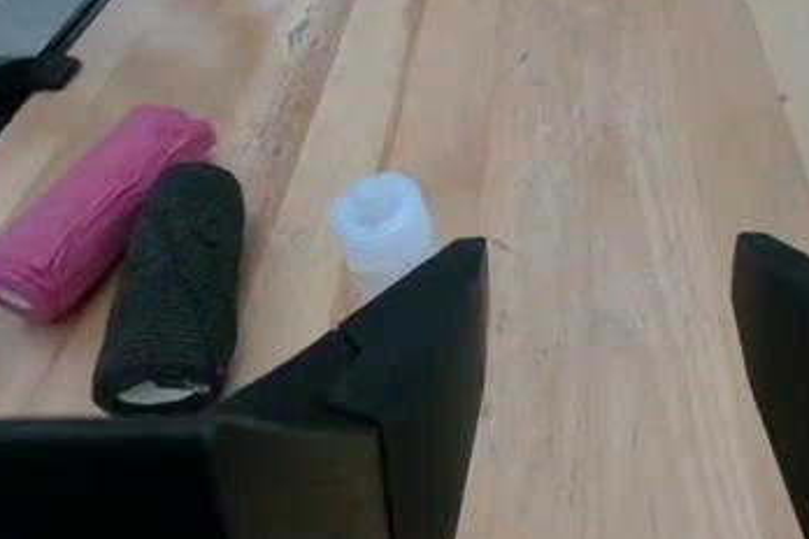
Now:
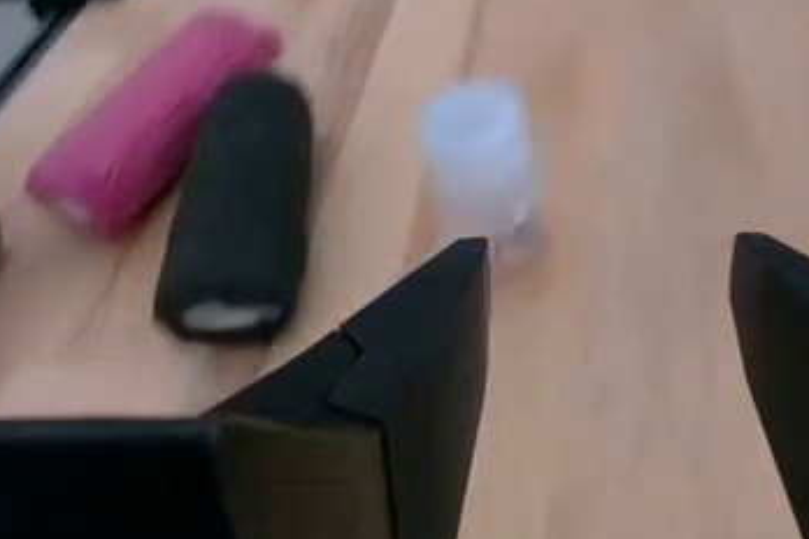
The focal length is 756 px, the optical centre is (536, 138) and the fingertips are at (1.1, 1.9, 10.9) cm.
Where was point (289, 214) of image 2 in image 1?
[222, 295]
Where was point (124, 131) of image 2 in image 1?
[66, 221]
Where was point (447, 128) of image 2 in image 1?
[361, 212]
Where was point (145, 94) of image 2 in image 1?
[87, 185]
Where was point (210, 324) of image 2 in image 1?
[146, 399]
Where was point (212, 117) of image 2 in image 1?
[150, 206]
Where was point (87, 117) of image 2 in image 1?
[30, 208]
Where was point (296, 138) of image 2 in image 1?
[229, 223]
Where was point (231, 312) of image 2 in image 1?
[165, 389]
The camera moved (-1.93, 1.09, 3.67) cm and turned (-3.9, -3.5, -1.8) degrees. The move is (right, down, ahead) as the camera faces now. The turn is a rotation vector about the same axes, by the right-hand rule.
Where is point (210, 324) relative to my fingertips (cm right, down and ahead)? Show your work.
Match in image 1: (146, 399)
Lens distortion: small
With the camera's turn undone = (146, 399) rotated by (3.9, 3.5, 1.8) degrees = (203, 325)
Parallax in x = 203 - 210 = -7 px, too small to triangulate
Depth by eye: about 23.5 cm
Right of the camera = (x - centre x) * depth / focal length = (210 - 536) * 23.5 / 756 = -10.1 cm
Down from the camera = (y - centre y) * depth / focal length = (324 - 138) * 23.5 / 756 = 5.8 cm
Offset = (right, down, depth) - fingertips = (-10.1, 5.8, 23.5) - (1.1, 1.9, 10.9) = (-11.2, 3.9, 12.6) cm
Between the fingers? no
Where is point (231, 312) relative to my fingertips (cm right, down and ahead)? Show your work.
Match in image 1: (165, 389)
Lens distortion: small, but there's too little parallax to triangulate reliably
Depth by eye: about 23.3 cm
Right of the camera = (x - centre x) * depth / focal length = (231 - 536) * 23.3 / 756 = -9.4 cm
Down from the camera = (y - centre y) * depth / focal length = (312 - 138) * 23.3 / 756 = 5.4 cm
Offset = (right, down, depth) - fingertips = (-9.4, 5.4, 23.3) - (1.1, 1.9, 10.9) = (-10.5, 3.5, 12.4) cm
Between the fingers? no
